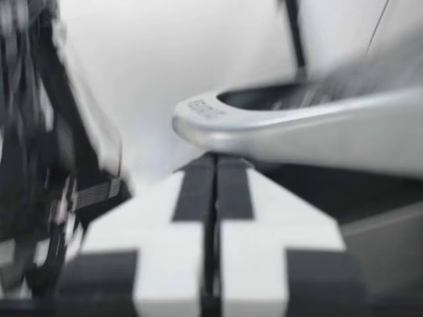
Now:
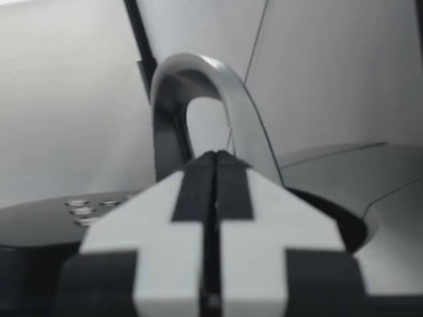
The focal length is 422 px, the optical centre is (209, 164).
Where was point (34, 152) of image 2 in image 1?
[160, 72]
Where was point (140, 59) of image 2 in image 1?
out of view
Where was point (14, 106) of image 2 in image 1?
[142, 27]
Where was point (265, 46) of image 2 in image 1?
out of view
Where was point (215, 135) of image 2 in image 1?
[351, 45]
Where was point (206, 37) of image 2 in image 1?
out of view
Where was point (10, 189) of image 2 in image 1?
[138, 107]
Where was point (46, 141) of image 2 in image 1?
[171, 61]
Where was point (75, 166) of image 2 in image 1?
[197, 86]
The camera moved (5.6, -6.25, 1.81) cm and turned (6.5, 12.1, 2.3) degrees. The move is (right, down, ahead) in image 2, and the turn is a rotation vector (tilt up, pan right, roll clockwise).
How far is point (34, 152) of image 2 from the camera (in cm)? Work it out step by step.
In image 1: (160, 72)
Lens distortion: small
Corrected for the turn = (160, 72) rotated by (-6.5, -12.1, -2.3) degrees = (65, 122)
Parallax in x = 65 - 34 = 31 px
Pixels from centre = 65 - 209 = -144 px
Depth = (focal length * move right - pixels from centre * move ahead) / parallax = (422 * 5.6 - (-144) * 1.81) / 31 = (2363.2 - (-260.64)) / 31 = 2623.84 / 31 = 84.6 cm
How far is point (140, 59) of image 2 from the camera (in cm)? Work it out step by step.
In image 1: out of view, so can't triangulate
Depth by eye ~ 85.8 cm
